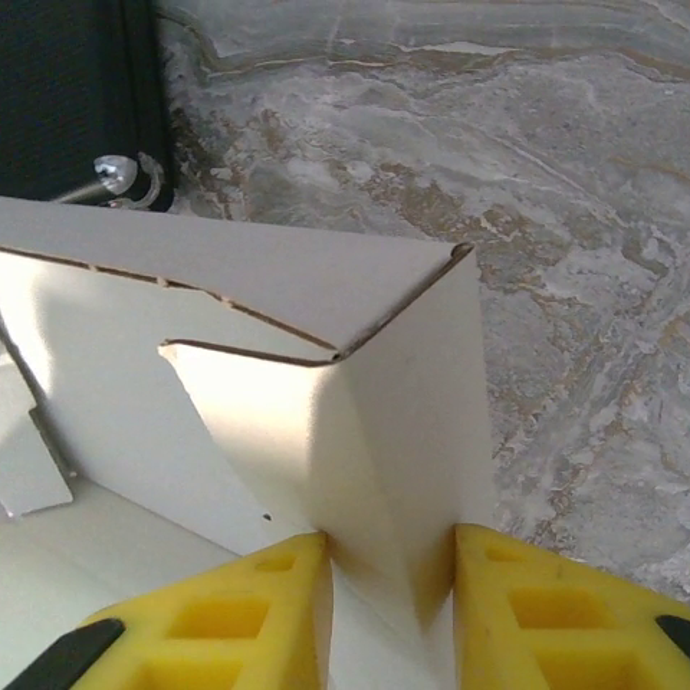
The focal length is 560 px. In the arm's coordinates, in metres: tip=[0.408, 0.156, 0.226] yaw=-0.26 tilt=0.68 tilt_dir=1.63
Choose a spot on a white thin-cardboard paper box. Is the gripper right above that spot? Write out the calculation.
White thin-cardboard paper box: pixel (312, 398)
Spot straight below the gripper: (389, 558)
Error right in the picture ≈ -0.002 m
Error up in the picture ≈ 0.024 m
Picture right, in the arm's axes = (cos(yaw), sin(yaw)) = (cos(-0.26), sin(-0.26)) = (0.966, -0.257)
Picture up, in the arm's axes = (-sin(yaw), cos(yaw)) = (0.257, 0.966)
Move = error right × picture right + error up × picture up = -0.002 × (0.966, -0.257) + 0.024 × (0.257, 0.966) = (0.004, 0.024) m
New position = tip + move = (0.408, 0.156) + (0.004, 0.024) = (0.412, 0.180) m
Distance to move = √(0.004² + 0.024²) = 0.024 m
Lined up (within 0.02 m)? 0.024 ≥ 0.02, so no
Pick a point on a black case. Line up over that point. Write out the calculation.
Black case: pixel (40, 86)
Spot straight below the gripper: (389, 558)
Error right in the picture ≈ -0.238 m
Error up in the picture ≈ 0.232 m
Picture right, in the arm's axes = (cos(yaw), sin(yaw)) = (cos(-0.26), sin(-0.26)) = (0.966, -0.257)
Picture up, in the arm's axes = (-sin(yaw), cos(yaw)) = (0.257, 0.966)
Move = error right × picture right + error up × picture up = -0.238 × (0.966, -0.257) + 0.232 × (0.257, 0.966) = (-0.170, 0.285) m
New position = tip + move = (0.408, 0.156) + (-0.170, 0.285) = (0.238, 0.441) m
Distance to move = √((-0.170)² + 0.285²) = 0.332 m
Already lined up (within 0.02 m)? 0.332 ≥ 0.02, so no
